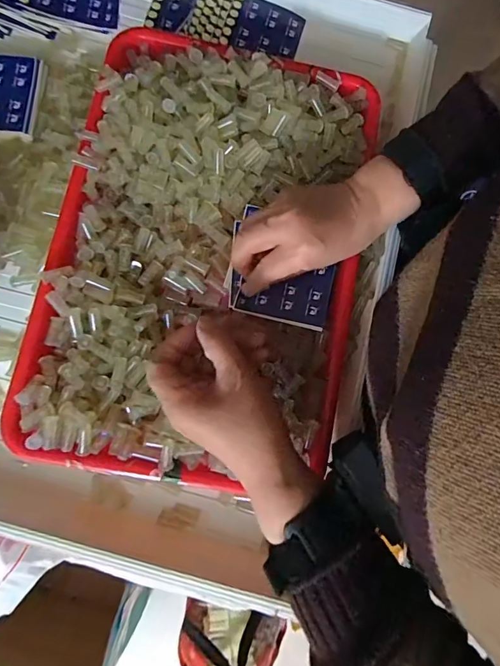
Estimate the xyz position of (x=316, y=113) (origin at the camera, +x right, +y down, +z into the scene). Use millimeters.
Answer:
(63, -211, 364)

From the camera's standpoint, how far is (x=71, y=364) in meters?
0.37

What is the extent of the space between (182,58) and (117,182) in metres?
0.13

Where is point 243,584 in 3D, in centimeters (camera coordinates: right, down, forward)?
(-0.2, 19.4, 37.1)

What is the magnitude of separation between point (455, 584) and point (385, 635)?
0.09m

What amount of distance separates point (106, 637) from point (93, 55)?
1207mm

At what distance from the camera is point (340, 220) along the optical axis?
307mm

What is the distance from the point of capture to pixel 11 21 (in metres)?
0.40

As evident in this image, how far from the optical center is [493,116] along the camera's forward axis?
26.6cm

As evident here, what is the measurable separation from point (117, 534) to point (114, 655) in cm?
89.7

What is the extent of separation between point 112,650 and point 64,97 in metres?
1.17

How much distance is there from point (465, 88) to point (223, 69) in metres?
0.21

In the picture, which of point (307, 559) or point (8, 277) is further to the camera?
point (8, 277)

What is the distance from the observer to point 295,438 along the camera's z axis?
0.36 metres

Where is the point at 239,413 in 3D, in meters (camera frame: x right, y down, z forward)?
(-0.005, 0.051, 0.294)

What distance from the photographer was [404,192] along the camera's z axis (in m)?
0.30

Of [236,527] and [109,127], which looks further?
[236,527]

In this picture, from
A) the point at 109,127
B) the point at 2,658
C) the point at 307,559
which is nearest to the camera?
the point at 307,559

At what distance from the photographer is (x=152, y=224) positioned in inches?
15.07

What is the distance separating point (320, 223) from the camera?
0.30 meters

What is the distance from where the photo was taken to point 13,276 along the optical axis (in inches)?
16.27

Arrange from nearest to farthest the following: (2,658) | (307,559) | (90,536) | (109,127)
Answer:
(307,559) < (109,127) < (90,536) < (2,658)
